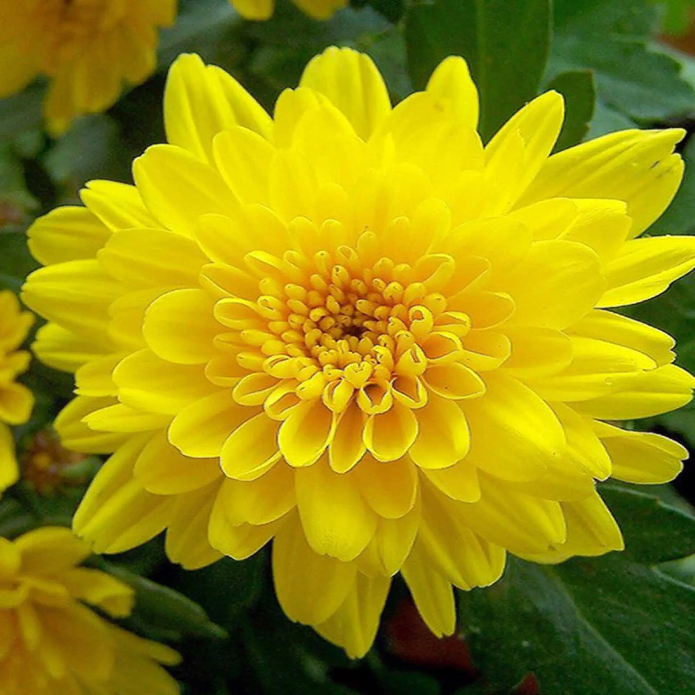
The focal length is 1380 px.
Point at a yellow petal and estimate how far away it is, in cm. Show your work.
Pixel: (615, 173)
Opposite edges: (531, 184), (682, 167)
Apparent size = √((682 − 531)² + (184 − 167)²) = 152 px
Actual size ≈ 1.4 cm
Depth = focal length × actual size / apparent size = 1380 × 1.4 / 152 = 12.7 cm
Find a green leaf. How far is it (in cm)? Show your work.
Pixel: (166, 606)
Opposite edges: (99, 564), (223, 638)
Apparent size = √((223 − 99)² + (638 − 564)²) = 144 px
Actual size ≈ 1.5 cm
Depth = focal length × actual size / apparent size = 1380 × 1.5 / 144 = 14.4 cm
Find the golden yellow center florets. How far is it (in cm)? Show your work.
Pixel: (349, 327)
Opposite edges: (220, 312), (462, 342)
Apparent size = √((462 − 220)² + (342 − 312)²) = 244 px
Actual size ≈ 2.2 cm
Depth = focal length × actual size / apparent size = 1380 × 2.2 / 244 = 12.4 cm
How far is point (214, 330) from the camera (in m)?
0.124
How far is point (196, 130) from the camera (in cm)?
13.1
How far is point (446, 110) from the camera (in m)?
0.124
